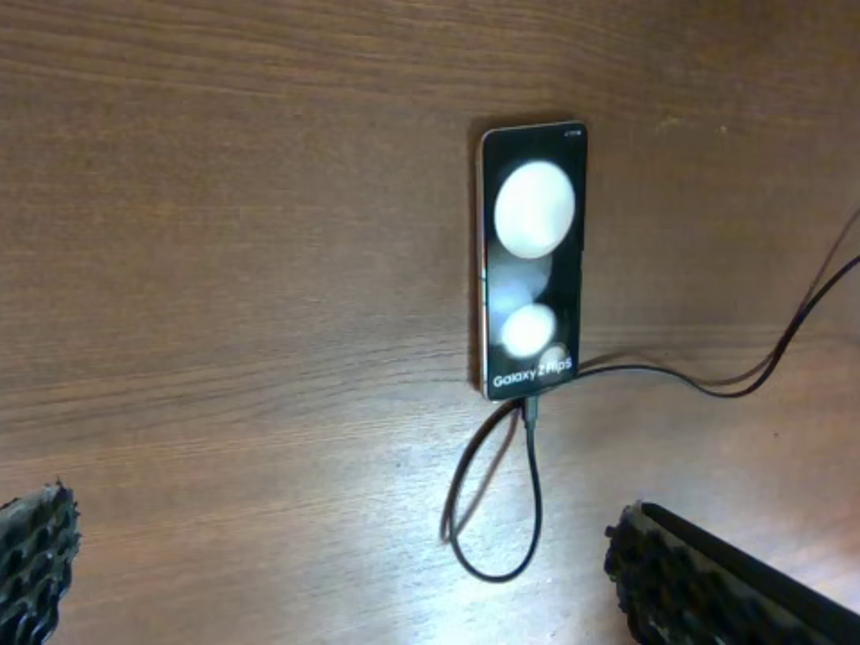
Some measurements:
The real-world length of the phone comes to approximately 164 millimeters.
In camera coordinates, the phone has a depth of 325 millimeters.
